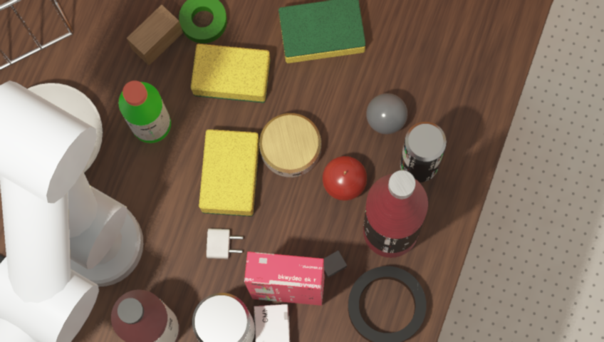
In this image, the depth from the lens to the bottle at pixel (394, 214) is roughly 1.54 m.
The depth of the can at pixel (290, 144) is 1.76 m.
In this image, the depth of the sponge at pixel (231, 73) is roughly 1.78 m.
